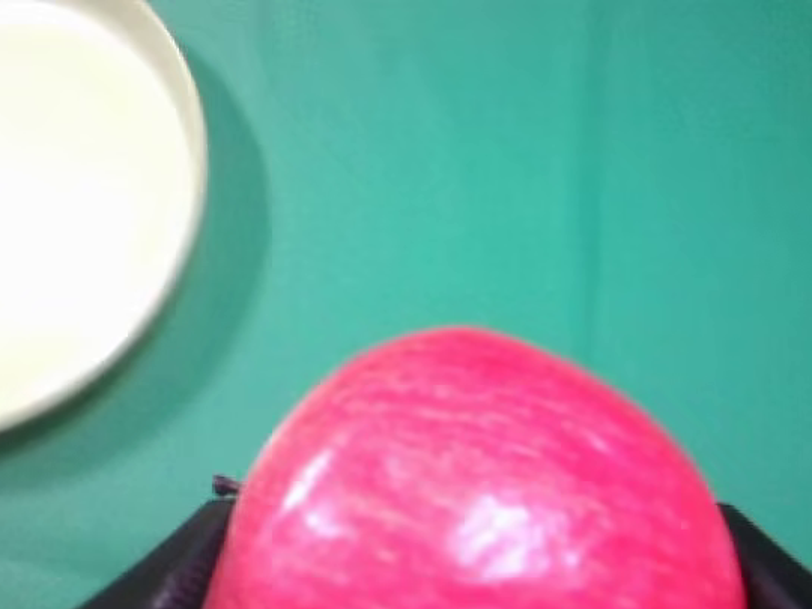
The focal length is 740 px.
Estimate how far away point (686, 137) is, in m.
0.27
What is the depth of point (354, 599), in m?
0.07
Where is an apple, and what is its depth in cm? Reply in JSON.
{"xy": [472, 537], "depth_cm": 7.6}
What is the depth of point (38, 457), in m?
0.24
